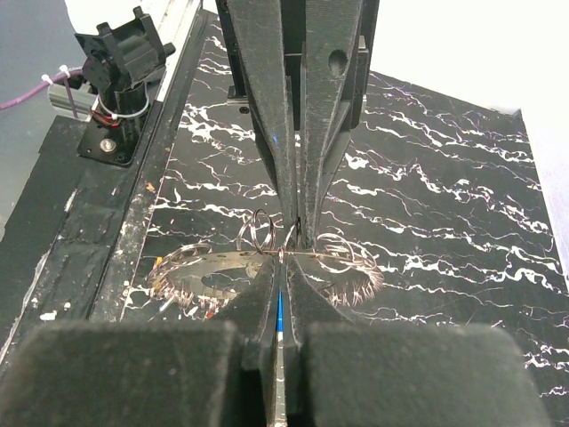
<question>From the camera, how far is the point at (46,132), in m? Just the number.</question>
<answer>0.460</answer>
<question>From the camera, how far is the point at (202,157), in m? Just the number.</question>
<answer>0.509</answer>
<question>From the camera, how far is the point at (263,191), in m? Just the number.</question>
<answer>0.515</answer>
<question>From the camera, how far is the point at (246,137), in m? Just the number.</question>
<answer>0.545</answer>
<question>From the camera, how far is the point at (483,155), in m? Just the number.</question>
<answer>0.687</answer>
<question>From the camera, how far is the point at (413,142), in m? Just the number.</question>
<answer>0.645</answer>
